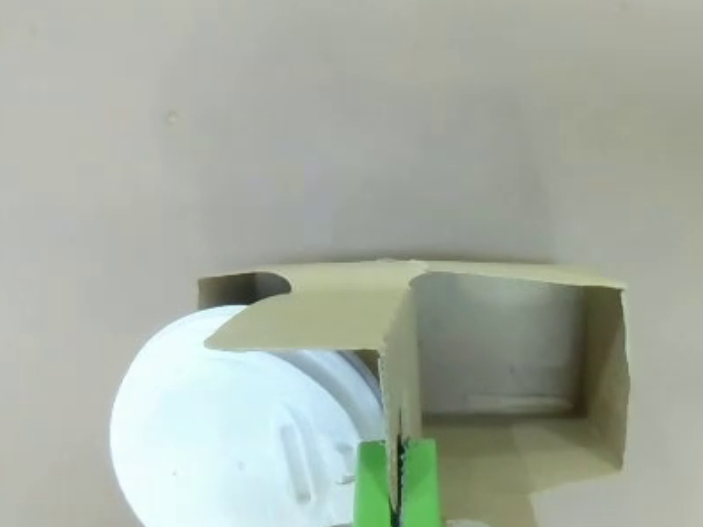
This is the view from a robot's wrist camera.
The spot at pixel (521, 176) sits 36.7 cm from the camera.
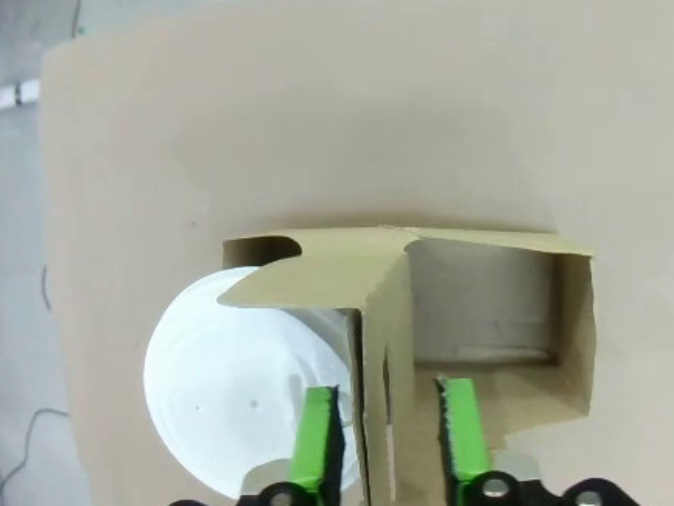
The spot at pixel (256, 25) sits 34.8 cm from the camera.
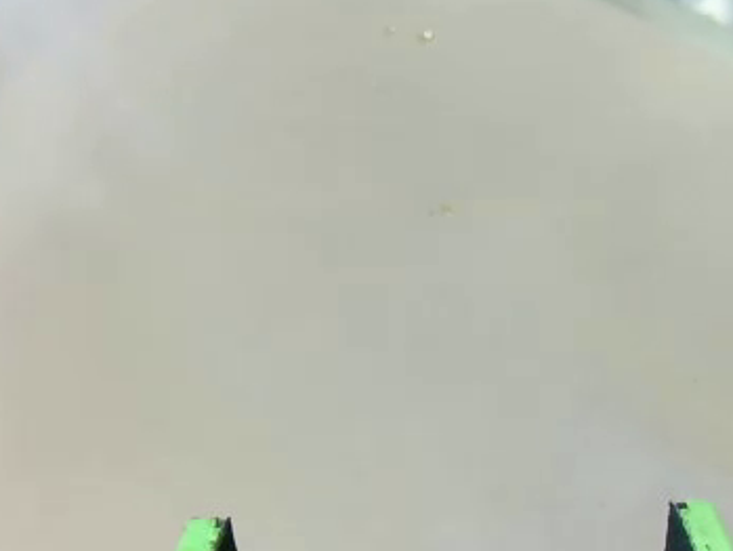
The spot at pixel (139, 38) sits 63.6 cm from the camera.
